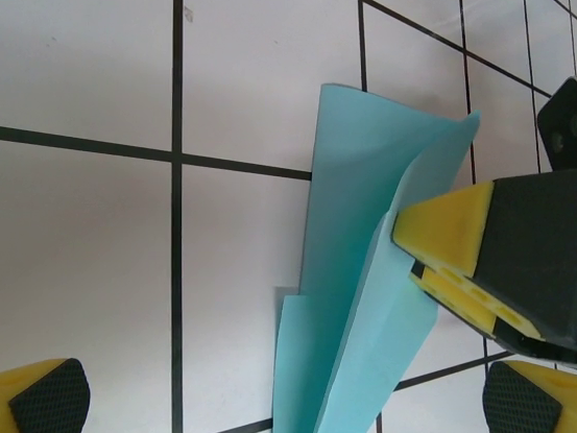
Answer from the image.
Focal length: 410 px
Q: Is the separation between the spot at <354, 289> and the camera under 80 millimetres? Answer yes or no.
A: No.
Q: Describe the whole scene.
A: A folded light-blue sheet, probably paper, is on a surface of white tiles with dark grout lines. A black and yellow gripper part reaches in from the right and touches or holds the sheet. Two more black and yellow tips show at the bottom corners of the view.
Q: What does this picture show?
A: A black and yellow gripper at a folded light-blue sheet on a white tiled surface with dark lines between the tiles.
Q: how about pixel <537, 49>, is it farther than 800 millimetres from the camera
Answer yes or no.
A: No.
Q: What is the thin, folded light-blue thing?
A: A folded sheet, likely paper
